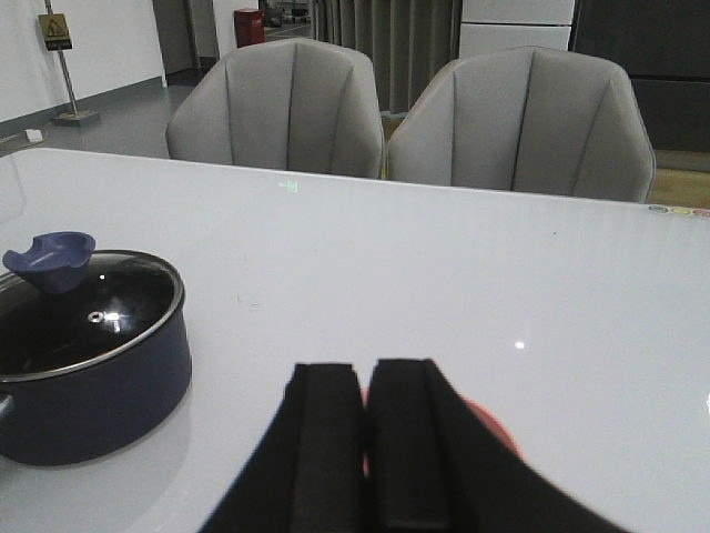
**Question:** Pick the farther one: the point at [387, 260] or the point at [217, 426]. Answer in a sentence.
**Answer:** That would be the point at [387, 260].

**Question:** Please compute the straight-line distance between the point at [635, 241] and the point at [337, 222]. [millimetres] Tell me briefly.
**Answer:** About 369 mm, straight-line.

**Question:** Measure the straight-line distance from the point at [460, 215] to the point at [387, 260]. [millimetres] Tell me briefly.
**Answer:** About 156 mm.

